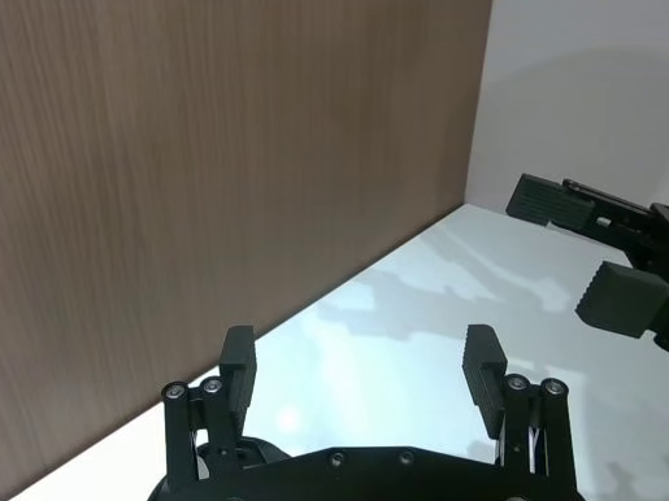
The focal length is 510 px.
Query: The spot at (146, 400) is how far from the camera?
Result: About 43.8cm
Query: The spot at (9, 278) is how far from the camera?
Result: About 31.3cm
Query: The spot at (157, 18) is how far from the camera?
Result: About 32.5cm
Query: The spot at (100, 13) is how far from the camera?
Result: About 29.7cm
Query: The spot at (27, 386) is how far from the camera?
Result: About 34.8cm
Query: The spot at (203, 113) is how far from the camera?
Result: About 38.0cm
